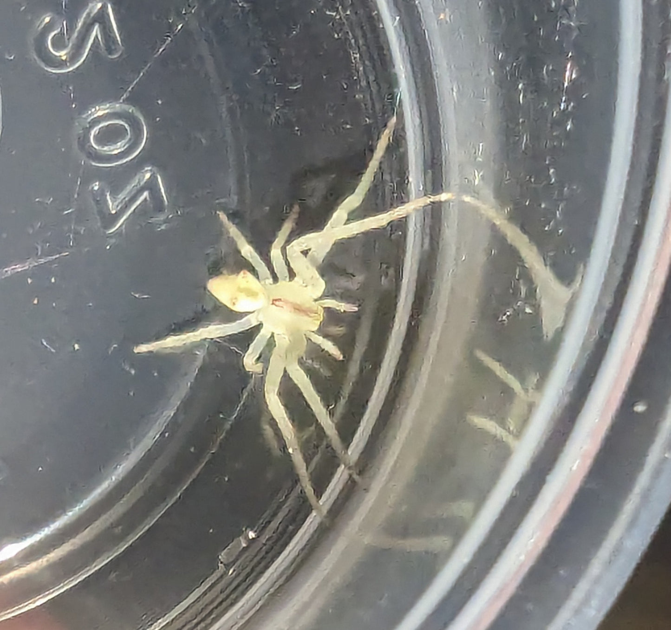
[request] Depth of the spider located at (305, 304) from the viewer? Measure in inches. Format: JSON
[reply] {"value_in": 3.0}
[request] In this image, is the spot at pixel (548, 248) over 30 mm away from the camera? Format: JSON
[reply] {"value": true}
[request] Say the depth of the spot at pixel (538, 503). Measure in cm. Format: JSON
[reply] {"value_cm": 5.8}
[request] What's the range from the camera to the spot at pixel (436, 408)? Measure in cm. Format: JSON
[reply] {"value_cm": 6.8}
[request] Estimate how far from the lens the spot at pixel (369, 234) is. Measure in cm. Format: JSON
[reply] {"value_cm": 7.4}
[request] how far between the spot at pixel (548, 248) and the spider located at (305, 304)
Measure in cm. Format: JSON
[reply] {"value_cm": 1.7}
